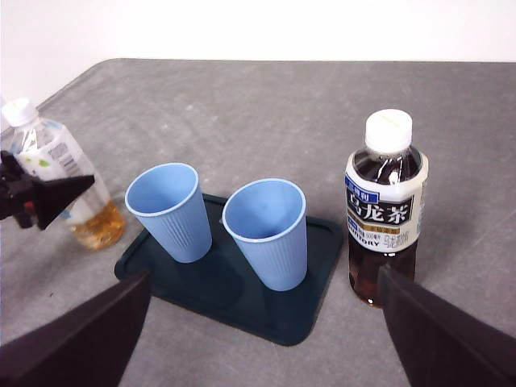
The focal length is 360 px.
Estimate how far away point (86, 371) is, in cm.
8.6
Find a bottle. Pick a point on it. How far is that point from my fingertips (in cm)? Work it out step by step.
Where the fingertips would meet: pixel (267, 279), depth ≈ 12.3 cm
Bottle: pixel (385, 172), depth ≈ 26.0 cm
Ahead = object depth - fingertip depth = 26.0 - 12.3 = 13.7 cm
Right of the fingertips ≈ 8.6 cm
Down from the fingertips ≈ -4.3 cm
Distance = √(ahead² + right² + down²) = √(13.7² + 8.6² + (-4.3)²) = 16.7 cm
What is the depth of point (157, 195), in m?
0.439
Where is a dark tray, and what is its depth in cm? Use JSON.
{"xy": [218, 286], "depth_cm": 42.3}
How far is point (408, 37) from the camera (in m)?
0.664
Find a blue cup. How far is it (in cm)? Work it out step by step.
Location: (164, 197)
Opposite edges: (145, 171), (211, 244)
Apparent size = √((211 - 145)² + (244 - 171)²) = 98 px
Real size ≈ 11.9 cm
Depth = focal length × real size / apparent size = 360 × 11.9 / 98 = 43.7 cm
